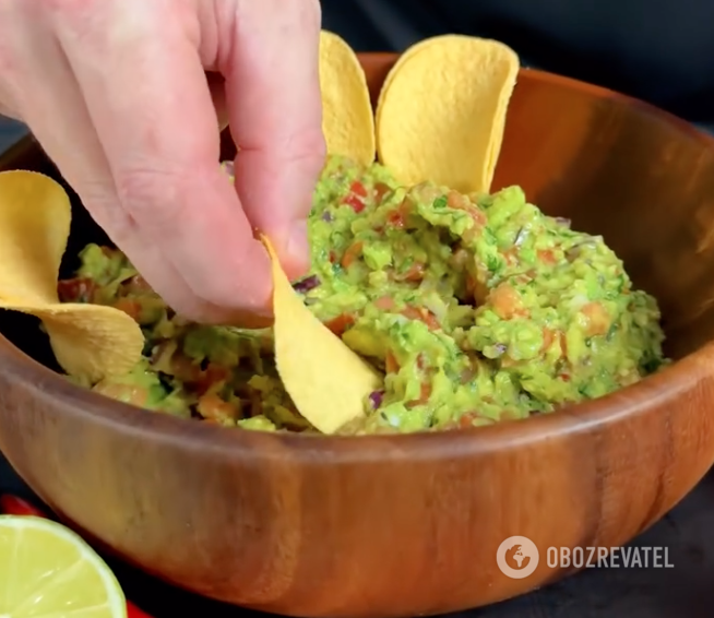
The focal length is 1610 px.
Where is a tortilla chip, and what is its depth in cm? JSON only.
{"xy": [316, 360], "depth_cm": 44.7}
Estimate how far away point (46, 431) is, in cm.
41.3
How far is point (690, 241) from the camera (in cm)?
52.1
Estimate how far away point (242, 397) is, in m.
0.483
